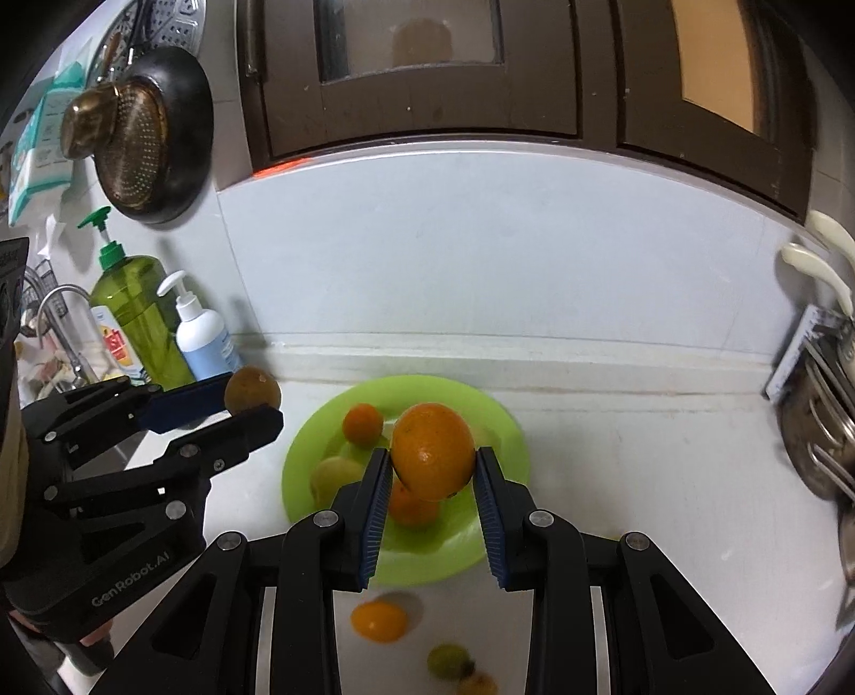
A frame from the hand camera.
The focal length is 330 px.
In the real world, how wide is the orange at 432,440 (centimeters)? Roughly 2.9 cm.
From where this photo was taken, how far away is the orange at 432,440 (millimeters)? Roughly 108 mm.
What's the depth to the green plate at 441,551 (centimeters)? Roughly 21.7 cm.
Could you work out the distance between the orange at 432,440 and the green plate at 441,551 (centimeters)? Roughly 15.6 cm.
